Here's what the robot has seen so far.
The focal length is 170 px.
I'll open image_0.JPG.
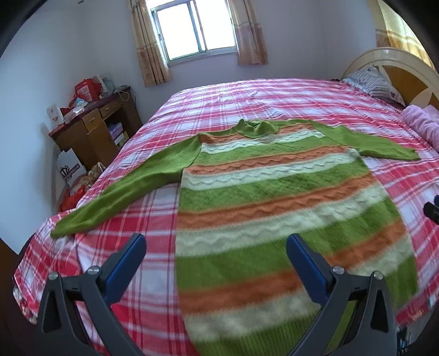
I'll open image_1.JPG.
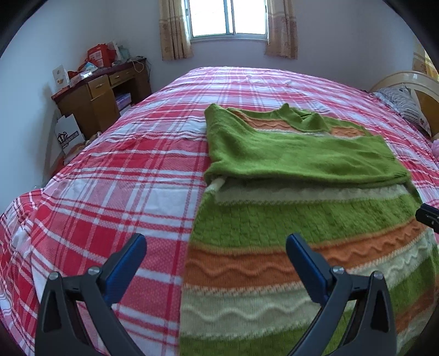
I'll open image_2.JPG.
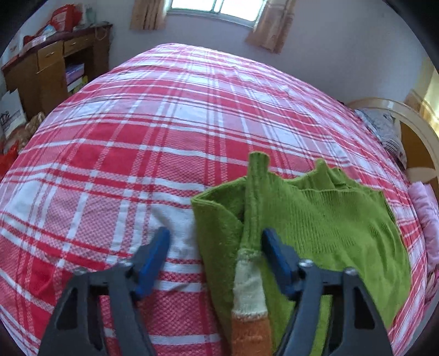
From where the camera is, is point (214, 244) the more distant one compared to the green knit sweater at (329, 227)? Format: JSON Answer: {"answer": false}
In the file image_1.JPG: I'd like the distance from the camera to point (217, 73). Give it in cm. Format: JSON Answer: {"answer_cm": 74.0}
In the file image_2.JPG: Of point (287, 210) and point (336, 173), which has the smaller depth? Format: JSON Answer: {"answer": "point (287, 210)"}
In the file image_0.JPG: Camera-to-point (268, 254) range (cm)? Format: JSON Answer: {"answer_cm": 19.0}
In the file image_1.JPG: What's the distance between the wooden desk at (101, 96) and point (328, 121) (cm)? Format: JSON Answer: {"answer_cm": 156.1}
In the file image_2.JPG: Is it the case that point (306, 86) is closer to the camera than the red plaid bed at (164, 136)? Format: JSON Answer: {"answer": false}
